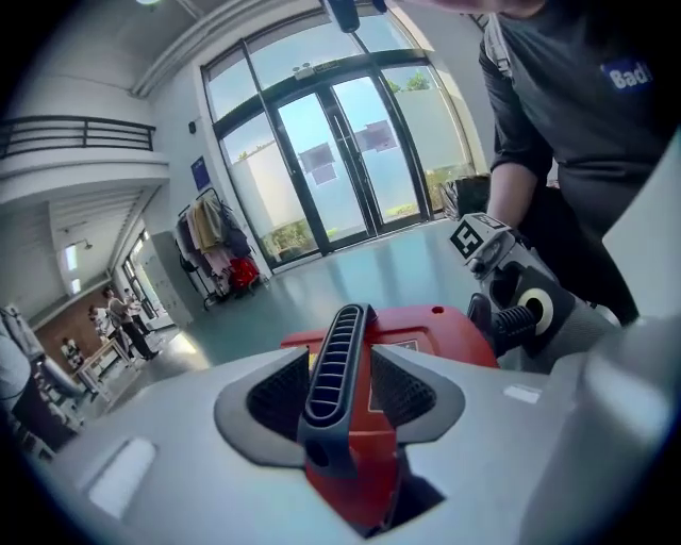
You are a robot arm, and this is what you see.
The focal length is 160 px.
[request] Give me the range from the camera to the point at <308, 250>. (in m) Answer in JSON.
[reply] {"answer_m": 2.302}
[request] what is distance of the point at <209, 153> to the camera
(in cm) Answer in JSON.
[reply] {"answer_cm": 150.3}
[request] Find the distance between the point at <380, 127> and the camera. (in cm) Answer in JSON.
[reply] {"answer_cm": 161.3}
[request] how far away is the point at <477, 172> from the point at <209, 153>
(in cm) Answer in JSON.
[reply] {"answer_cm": 368.5}
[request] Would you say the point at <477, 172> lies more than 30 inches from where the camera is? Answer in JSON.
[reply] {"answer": true}
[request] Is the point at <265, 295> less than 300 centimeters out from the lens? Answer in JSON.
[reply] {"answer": true}
